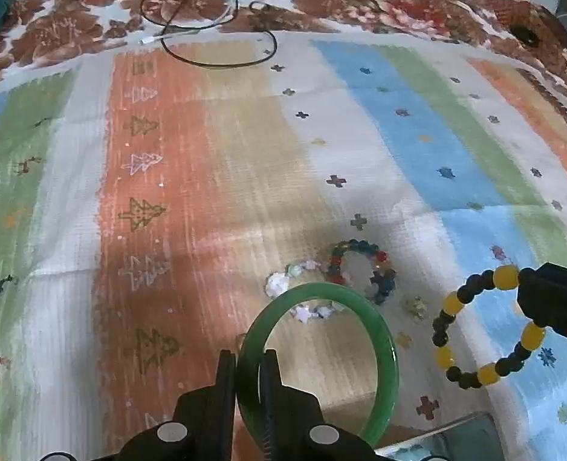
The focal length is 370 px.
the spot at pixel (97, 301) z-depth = 0.259 metres.
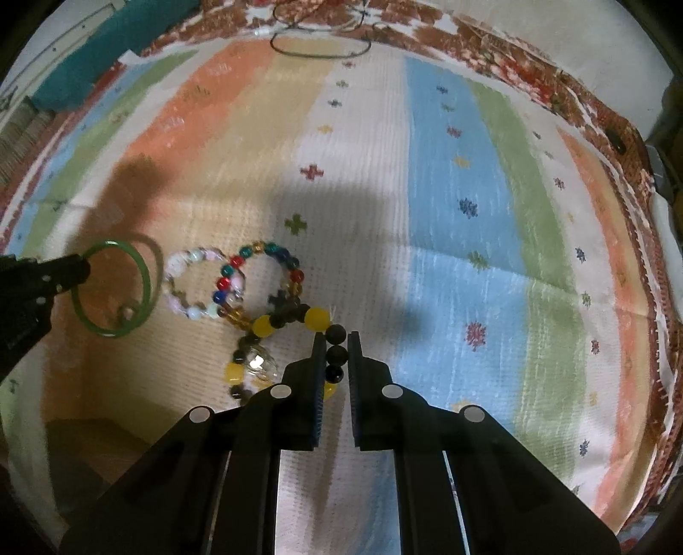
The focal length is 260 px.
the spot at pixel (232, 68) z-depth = 0.266 metres.
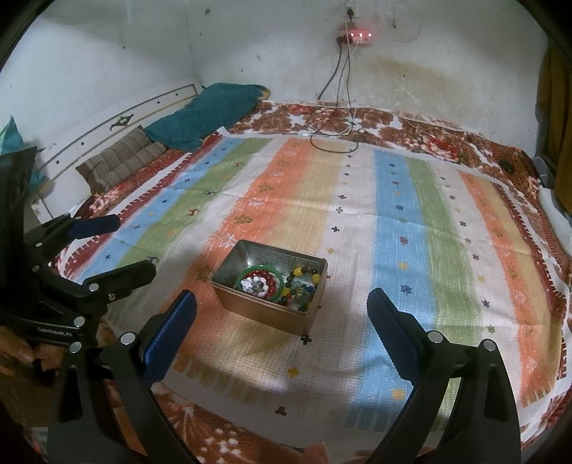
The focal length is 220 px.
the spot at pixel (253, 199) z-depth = 0.511 metres.
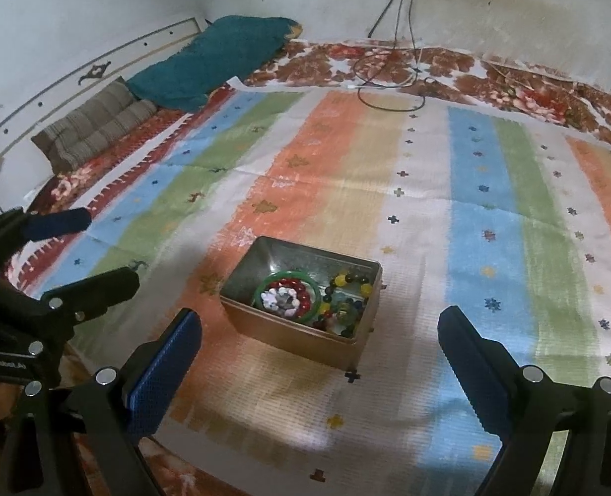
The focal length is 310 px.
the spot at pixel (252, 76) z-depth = 0.891 metres.
